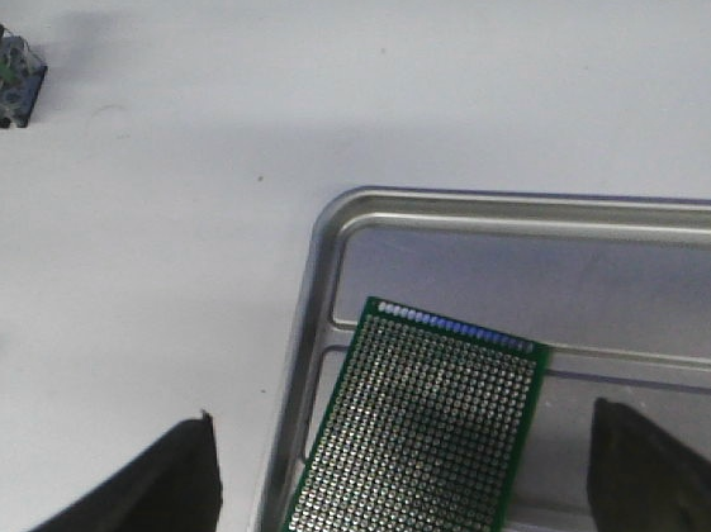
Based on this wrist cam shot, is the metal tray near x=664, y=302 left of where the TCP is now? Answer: No.
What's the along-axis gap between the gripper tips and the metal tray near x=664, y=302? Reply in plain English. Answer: In the pointing direction, the distance still to close between the jaws and the metal tray near x=664, y=302 is 7.9 centimeters.
